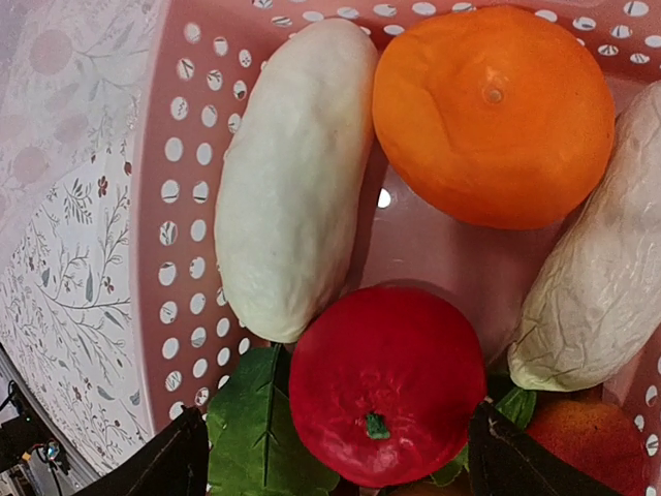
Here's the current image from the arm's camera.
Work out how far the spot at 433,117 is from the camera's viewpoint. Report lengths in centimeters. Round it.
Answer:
9 cm
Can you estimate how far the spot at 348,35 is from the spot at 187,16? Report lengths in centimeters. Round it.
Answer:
6 cm
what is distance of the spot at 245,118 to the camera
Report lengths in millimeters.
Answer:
115 mm
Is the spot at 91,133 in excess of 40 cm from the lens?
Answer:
Nope
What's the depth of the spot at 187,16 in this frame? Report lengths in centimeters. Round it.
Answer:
10 cm
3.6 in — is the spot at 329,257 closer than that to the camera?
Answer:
Nope
